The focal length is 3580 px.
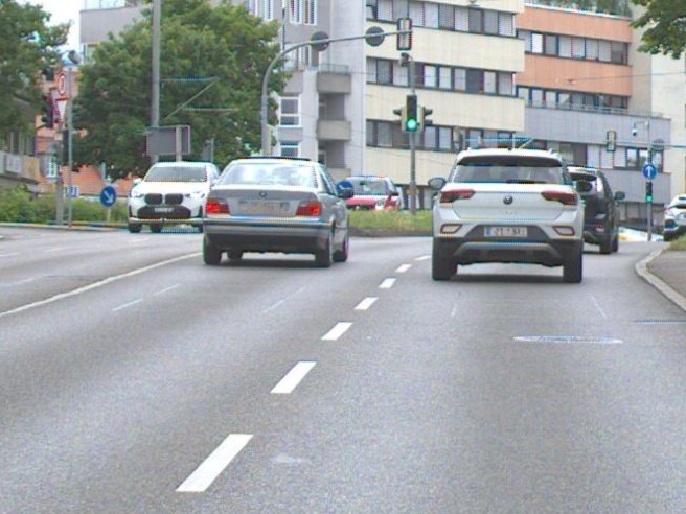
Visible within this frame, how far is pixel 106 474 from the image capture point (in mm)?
16113

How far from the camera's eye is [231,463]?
16.7 metres

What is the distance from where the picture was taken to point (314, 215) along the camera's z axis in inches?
1755

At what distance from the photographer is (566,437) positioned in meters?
18.6

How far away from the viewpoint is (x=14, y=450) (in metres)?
17.1
